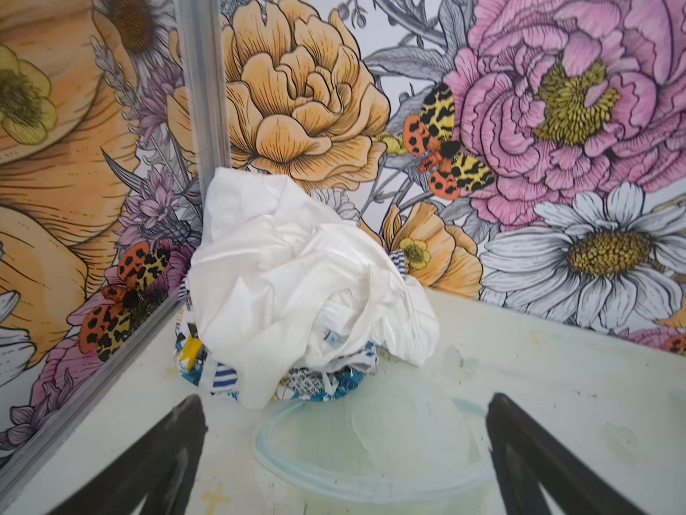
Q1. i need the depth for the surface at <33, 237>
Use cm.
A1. 26.5 cm.

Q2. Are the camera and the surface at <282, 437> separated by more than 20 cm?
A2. Yes.

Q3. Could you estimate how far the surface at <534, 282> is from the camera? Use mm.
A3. 490 mm.

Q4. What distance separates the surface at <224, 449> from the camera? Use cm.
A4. 28.7 cm.

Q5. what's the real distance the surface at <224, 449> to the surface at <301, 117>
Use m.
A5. 0.401 m.

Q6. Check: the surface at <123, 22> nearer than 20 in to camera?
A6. Yes.

